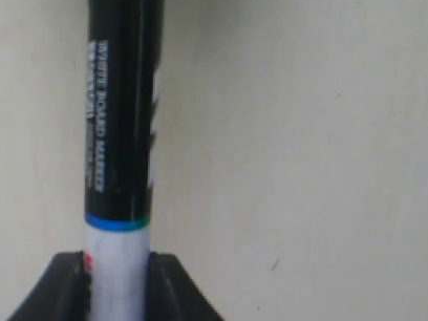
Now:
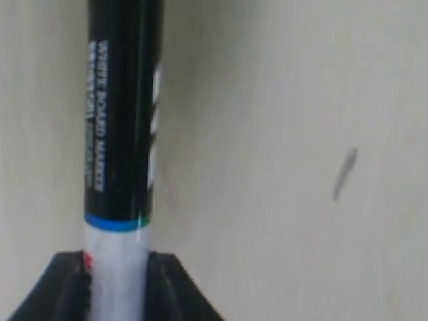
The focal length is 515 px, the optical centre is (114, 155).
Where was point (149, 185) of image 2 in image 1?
moved
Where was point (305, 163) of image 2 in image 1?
out of view
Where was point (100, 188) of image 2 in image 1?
moved
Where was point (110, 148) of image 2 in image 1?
moved
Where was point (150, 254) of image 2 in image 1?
on the gripper
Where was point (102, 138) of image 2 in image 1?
moved
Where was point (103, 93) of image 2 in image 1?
moved
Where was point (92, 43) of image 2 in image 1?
moved
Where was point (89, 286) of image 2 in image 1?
on the gripper
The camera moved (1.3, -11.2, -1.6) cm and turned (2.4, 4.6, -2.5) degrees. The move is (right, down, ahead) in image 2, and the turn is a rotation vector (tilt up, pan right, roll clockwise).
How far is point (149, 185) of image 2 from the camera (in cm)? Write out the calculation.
In image 1: it moved, so can't triangulate
Depth ≈ 9.9 cm
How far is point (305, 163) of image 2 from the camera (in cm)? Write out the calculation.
In image 1: out of view, so can't triangulate
Depth ≈ 13.5 cm
